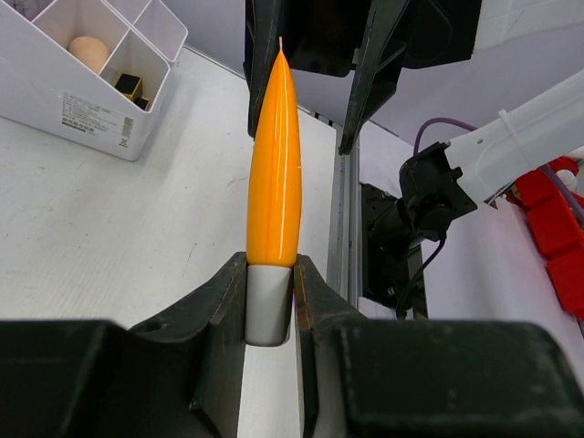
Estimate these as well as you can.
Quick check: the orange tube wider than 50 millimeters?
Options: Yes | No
No
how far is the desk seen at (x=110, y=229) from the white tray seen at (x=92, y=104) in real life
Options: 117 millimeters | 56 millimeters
117 millimeters
